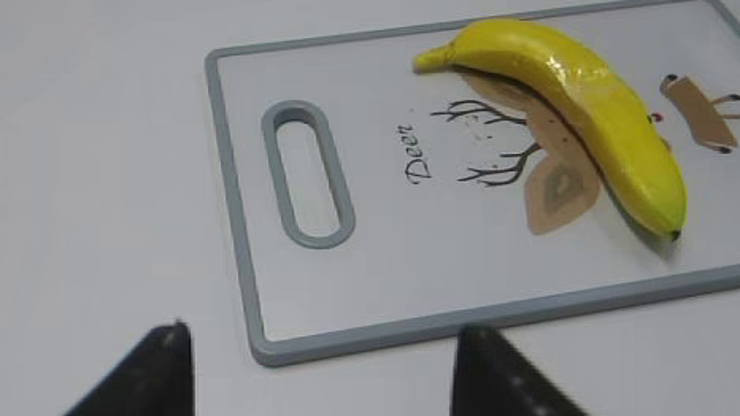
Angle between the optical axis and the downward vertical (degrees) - 38 deg
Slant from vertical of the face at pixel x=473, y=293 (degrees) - 89 deg
